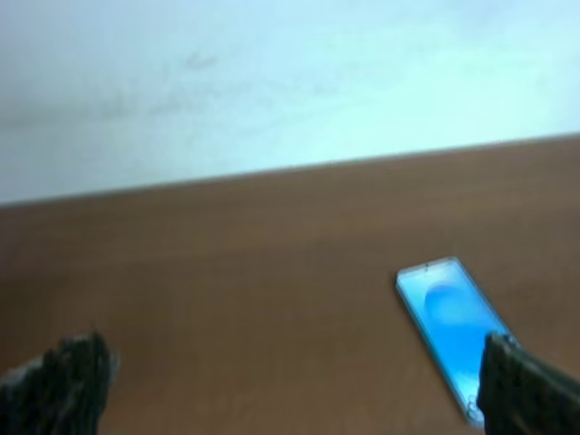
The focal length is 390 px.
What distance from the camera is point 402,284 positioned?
406mm

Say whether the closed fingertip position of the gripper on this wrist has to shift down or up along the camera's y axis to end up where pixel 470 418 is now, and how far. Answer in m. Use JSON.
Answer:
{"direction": "down", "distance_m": 0.131}

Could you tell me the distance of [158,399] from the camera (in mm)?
352

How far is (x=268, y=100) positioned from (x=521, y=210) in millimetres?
347

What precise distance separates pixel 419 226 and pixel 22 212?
0.535 m

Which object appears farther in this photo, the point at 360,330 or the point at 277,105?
the point at 277,105

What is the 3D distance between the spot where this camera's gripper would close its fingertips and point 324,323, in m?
0.306

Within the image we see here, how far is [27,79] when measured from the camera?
46.6 cm

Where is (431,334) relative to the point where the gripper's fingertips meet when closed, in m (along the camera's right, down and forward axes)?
(0.132, 0.076, 0.270)

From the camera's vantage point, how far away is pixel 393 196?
0.510 m

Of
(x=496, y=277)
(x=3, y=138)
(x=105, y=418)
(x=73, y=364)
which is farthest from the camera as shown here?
(x=3, y=138)

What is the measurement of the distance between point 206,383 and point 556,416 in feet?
1.107

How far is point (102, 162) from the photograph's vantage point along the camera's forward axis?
55.5cm

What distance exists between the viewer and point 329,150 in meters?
0.577

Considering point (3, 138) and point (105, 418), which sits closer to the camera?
point (105, 418)

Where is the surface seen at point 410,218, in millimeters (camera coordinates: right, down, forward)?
(149, 1, 481)

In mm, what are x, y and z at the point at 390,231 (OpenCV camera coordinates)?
(121, 17, 468)

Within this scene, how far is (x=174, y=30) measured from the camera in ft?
1.458

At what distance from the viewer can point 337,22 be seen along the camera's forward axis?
453 mm

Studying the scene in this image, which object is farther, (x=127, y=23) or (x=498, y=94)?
(x=498, y=94)

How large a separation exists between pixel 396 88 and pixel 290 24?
165mm

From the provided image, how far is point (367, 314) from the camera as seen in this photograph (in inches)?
15.45

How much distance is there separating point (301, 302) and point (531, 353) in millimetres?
220

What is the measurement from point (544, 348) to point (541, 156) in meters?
0.310

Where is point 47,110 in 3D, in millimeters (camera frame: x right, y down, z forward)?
(-301, -133, 495)

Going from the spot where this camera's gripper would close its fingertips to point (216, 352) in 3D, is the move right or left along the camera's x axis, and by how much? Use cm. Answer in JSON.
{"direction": "left", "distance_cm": 7.2}

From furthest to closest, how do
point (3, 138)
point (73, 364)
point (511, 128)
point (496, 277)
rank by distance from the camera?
point (511, 128) → point (3, 138) → point (496, 277) → point (73, 364)
